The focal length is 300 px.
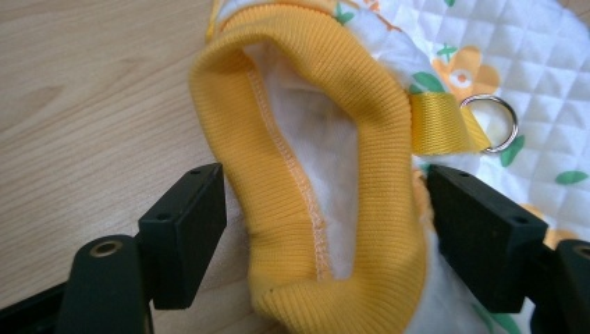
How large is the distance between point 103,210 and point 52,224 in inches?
0.72

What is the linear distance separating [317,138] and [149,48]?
0.101 meters

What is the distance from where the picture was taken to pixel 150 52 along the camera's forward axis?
14.4 cm

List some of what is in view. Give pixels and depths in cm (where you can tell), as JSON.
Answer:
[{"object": "metal ring", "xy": [490, 123]}, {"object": "cuff", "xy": [327, 223], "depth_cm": 8.9}]

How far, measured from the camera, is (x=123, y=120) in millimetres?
129

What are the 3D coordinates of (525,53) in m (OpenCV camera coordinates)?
(0.091, -0.045, 0.118)

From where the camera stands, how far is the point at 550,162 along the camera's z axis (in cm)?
11.0

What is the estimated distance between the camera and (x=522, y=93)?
120 mm

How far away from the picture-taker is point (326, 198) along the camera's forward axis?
0.091 m

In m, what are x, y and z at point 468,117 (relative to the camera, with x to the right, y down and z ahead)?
(0.071, -0.021, 0.124)

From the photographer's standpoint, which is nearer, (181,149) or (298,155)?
(298,155)

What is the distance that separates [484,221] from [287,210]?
5.0 centimetres

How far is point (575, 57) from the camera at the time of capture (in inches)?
4.42

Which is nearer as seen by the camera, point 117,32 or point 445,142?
point 445,142

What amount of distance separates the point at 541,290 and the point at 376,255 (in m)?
0.033

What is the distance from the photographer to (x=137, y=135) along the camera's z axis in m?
0.127

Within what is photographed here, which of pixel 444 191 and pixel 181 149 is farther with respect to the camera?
pixel 181 149

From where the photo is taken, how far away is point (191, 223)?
6.9cm
